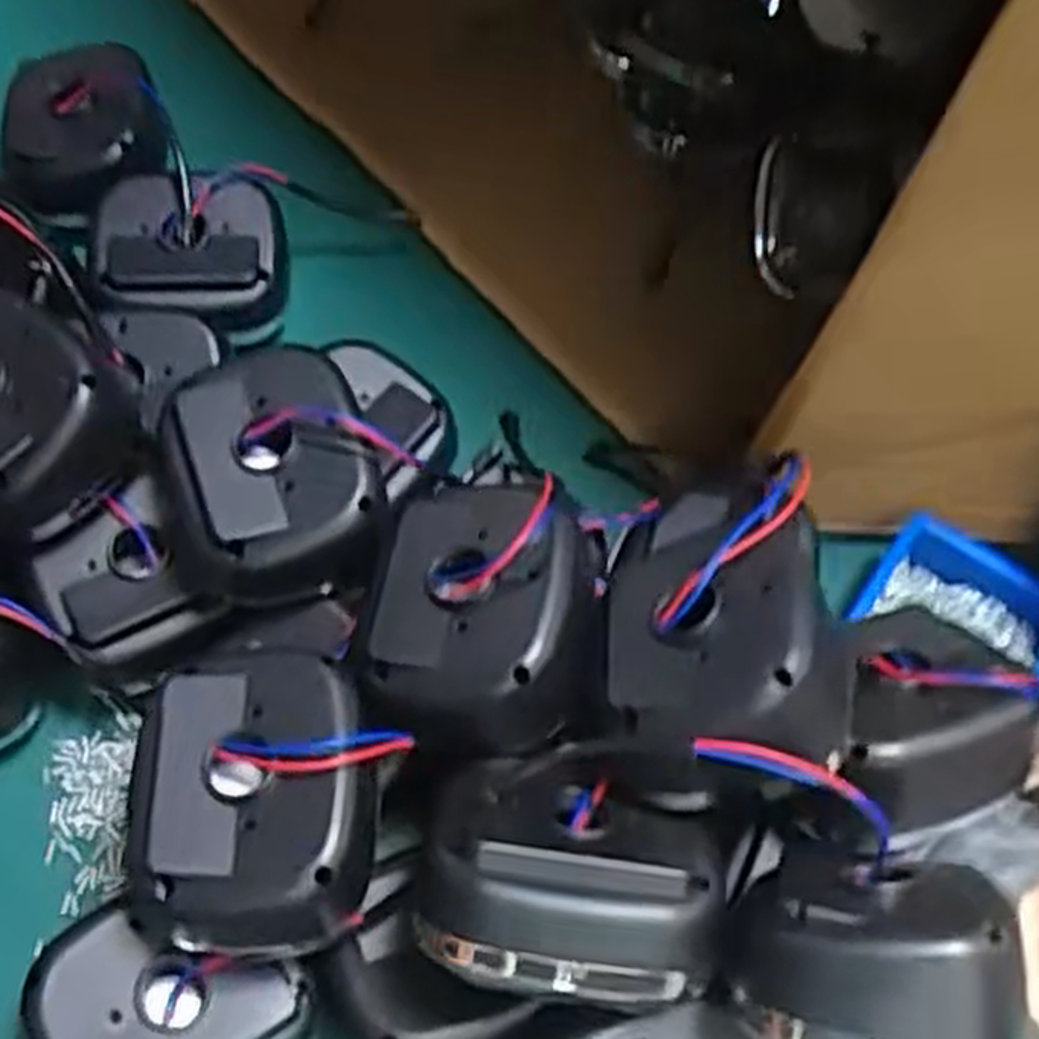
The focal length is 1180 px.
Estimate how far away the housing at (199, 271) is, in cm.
69.7
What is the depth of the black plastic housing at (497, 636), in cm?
51.5
